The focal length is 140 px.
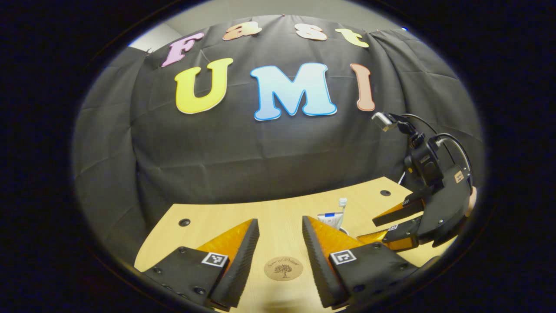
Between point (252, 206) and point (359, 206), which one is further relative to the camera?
point (252, 206)

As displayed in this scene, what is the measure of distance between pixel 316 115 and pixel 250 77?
362 millimetres

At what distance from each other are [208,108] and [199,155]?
0.243 m

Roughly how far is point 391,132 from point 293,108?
642 millimetres

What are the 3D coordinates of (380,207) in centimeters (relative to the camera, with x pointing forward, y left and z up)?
(40.6, -41.5, -22.7)

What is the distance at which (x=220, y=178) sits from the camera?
60.9 cm

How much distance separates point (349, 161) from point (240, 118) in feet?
1.939

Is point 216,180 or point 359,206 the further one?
point 216,180

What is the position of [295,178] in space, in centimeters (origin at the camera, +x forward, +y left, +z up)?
(67.7, -8.6, -11.6)

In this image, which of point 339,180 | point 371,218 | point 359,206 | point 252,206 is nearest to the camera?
point 371,218

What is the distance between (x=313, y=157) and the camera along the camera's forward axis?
0.646 meters

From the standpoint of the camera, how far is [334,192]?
595 mm

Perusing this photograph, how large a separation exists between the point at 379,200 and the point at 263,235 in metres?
0.501

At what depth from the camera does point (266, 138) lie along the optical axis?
0.602m

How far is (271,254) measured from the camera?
300 millimetres

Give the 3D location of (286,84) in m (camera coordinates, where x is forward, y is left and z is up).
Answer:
(0.546, -0.041, 0.378)

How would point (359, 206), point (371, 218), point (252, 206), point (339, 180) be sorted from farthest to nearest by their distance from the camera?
point (339, 180), point (252, 206), point (359, 206), point (371, 218)

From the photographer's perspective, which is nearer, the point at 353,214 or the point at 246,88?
the point at 353,214

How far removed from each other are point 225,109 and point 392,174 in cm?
113.0

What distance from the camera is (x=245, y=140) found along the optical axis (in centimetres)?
58.6

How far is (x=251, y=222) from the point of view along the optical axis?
121 mm

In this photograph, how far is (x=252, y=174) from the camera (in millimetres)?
637

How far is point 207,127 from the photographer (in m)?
0.532
